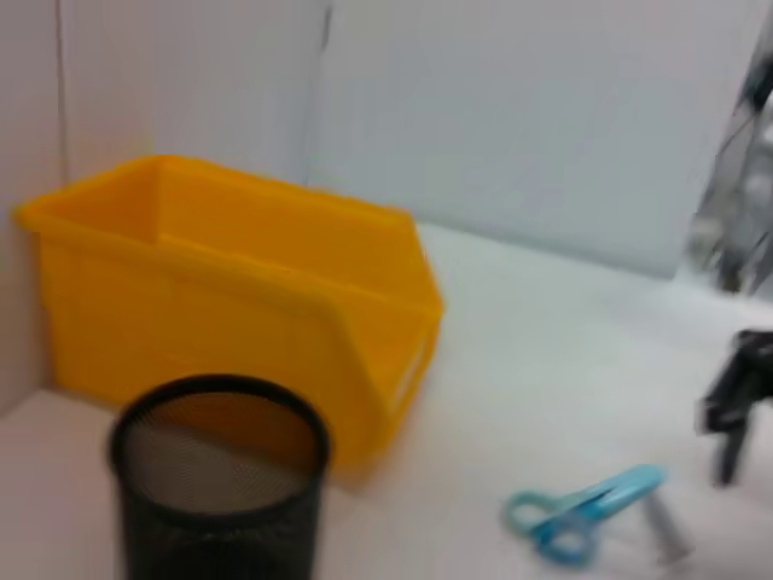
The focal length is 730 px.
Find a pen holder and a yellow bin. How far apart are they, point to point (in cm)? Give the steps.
Pen holder: pixel (219, 485), depth ≈ 33.7 cm
Yellow bin: pixel (231, 303), depth ≈ 37.7 cm
Gap in the image plane ≈ 8.2 cm
Depth gap = 37.7 - 33.7 = 4.0 cm
Total distance = √(gap in the image plane² + depth gap²) = √(8.2² + 4.0²) = 9.1 cm
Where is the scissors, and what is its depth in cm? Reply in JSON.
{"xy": [586, 514], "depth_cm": 40.8}
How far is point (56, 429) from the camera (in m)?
0.422
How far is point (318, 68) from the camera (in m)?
0.773
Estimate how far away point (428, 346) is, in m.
0.479
